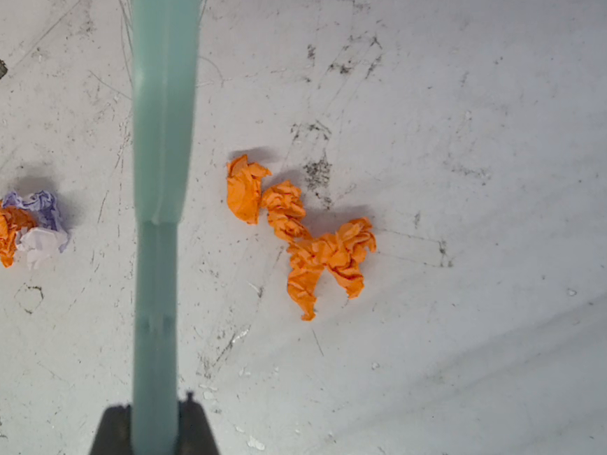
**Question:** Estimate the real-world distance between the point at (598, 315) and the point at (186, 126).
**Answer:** Approximately 260 millimeters.

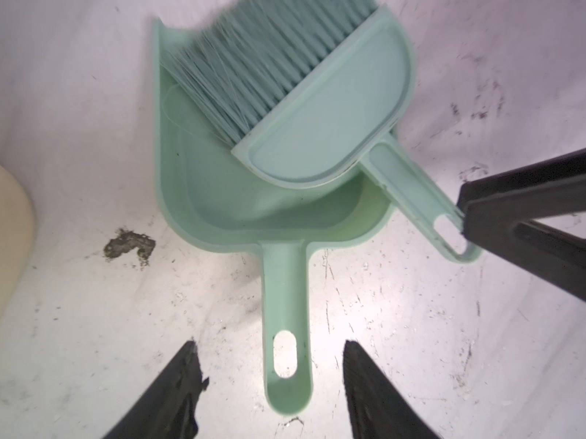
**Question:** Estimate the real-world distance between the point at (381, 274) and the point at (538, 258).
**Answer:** Approximately 92 millimeters.

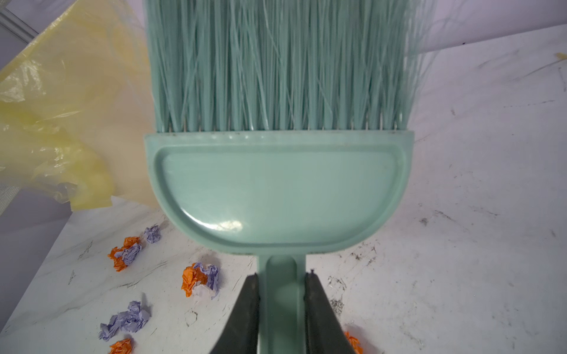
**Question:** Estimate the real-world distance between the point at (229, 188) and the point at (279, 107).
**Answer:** Approximately 41 millimeters.

